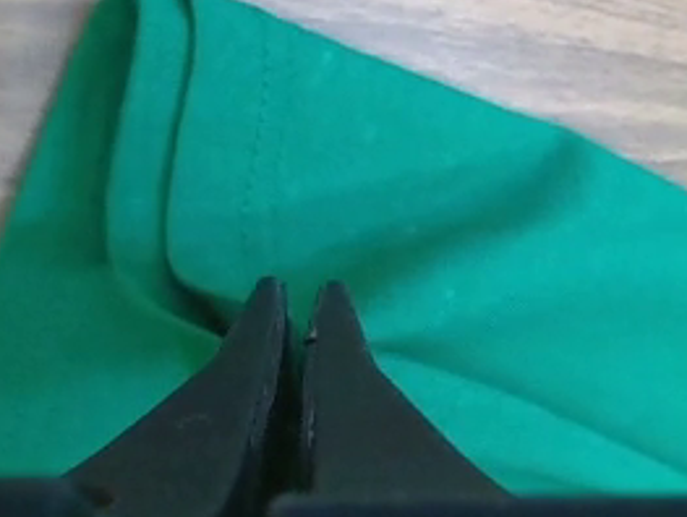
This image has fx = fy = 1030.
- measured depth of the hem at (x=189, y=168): 18.7 centimetres
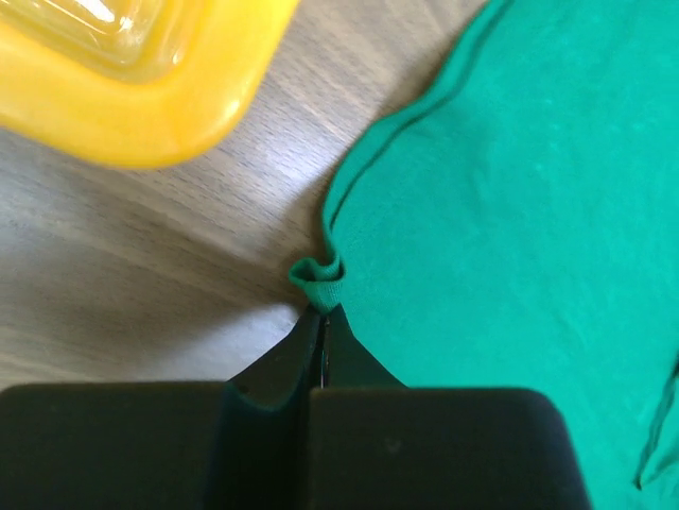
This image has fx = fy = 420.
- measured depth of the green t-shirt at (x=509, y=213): 19.0 centimetres
